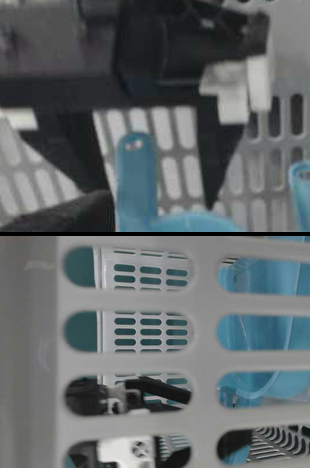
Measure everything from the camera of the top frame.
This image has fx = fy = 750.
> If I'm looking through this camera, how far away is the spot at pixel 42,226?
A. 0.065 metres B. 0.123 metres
B
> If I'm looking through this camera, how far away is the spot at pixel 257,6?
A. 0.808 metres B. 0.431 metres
B
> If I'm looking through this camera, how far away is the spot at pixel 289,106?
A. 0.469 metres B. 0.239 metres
A
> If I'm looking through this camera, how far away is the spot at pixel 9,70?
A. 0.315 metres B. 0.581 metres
A
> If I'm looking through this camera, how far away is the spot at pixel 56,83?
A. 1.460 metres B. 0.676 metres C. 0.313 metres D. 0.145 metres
C
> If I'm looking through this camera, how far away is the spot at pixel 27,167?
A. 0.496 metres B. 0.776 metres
A
